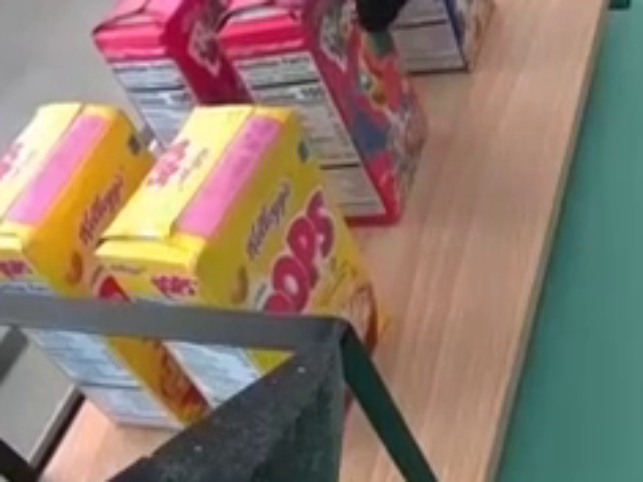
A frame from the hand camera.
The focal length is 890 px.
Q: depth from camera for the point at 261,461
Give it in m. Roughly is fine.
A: 0.08 metres
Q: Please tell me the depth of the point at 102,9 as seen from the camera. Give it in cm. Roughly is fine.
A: 282 centimetres
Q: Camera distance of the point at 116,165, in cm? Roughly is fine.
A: 34 centimetres
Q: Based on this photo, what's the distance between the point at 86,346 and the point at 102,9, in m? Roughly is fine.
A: 2.64 metres
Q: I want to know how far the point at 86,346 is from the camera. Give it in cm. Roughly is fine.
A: 35 centimetres
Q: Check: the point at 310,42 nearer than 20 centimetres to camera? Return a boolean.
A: false
